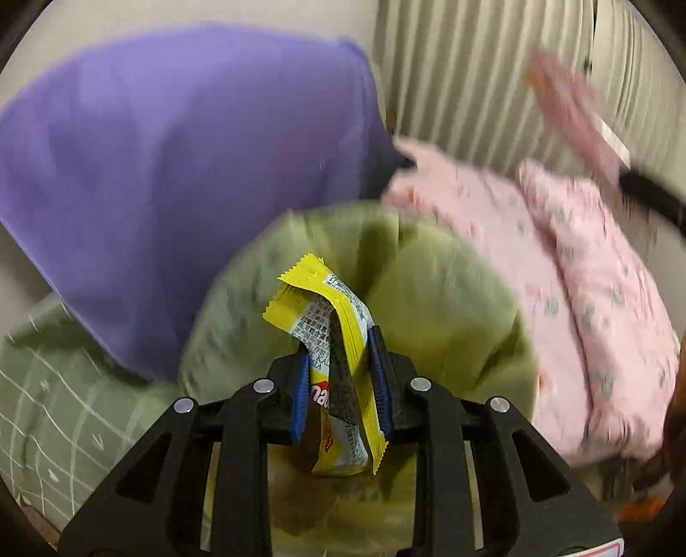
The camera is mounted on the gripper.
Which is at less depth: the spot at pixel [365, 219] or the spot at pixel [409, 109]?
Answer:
The spot at pixel [365, 219]
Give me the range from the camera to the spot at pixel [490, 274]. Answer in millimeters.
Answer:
~162 mm
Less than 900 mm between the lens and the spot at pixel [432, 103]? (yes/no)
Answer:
No
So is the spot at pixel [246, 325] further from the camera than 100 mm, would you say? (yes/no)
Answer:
Yes
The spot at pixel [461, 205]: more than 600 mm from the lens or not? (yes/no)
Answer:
Yes
